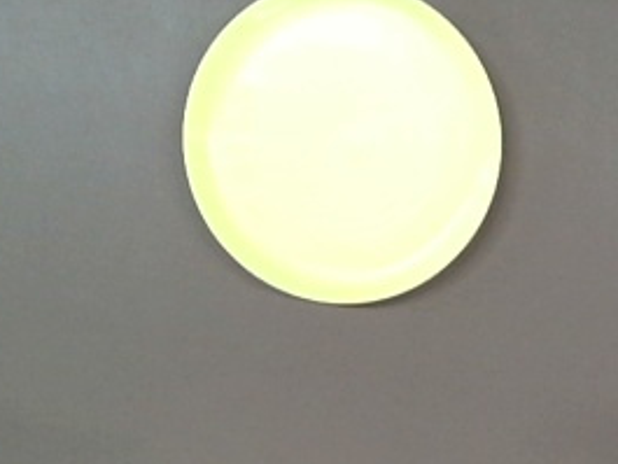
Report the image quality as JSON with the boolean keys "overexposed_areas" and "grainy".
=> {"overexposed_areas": true, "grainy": true}
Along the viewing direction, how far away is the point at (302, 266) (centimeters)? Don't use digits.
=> fifty-six centimetres
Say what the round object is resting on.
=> It is resting on a plain grey surface.
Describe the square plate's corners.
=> No corners; the plate is round.
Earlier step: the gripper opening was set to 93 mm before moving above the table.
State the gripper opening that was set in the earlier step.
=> The gripper opening was set to 93 mm.
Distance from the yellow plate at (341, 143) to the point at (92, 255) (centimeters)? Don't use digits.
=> seventeen centimetres
